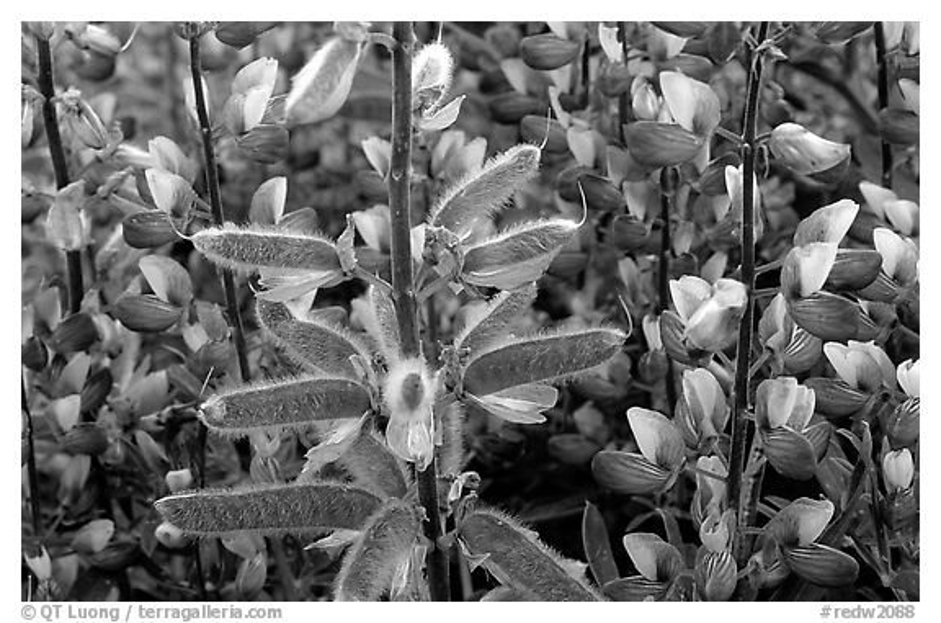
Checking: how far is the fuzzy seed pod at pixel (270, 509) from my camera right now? About 36.4 cm.
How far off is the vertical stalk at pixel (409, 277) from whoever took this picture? About 35.1 cm.
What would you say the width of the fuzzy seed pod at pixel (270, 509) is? About 0.9 cm.
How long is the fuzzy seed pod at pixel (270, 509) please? About 4.1 cm.
